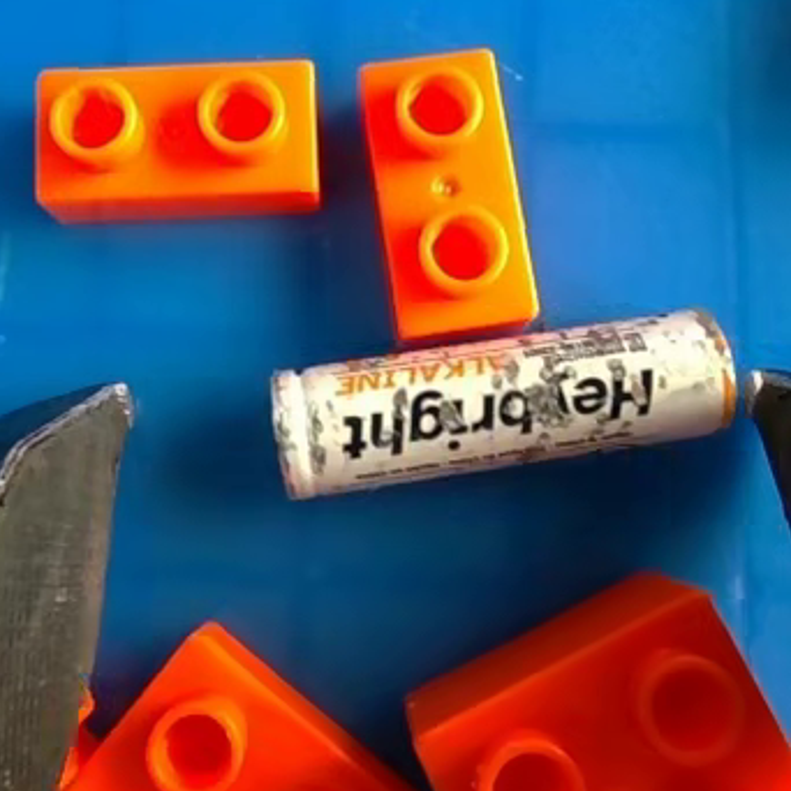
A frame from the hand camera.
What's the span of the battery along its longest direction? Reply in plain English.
close to 0.046 meters
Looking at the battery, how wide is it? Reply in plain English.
About 0.013 meters.
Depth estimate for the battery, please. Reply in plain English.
The battery sits about 0.092 meters away.
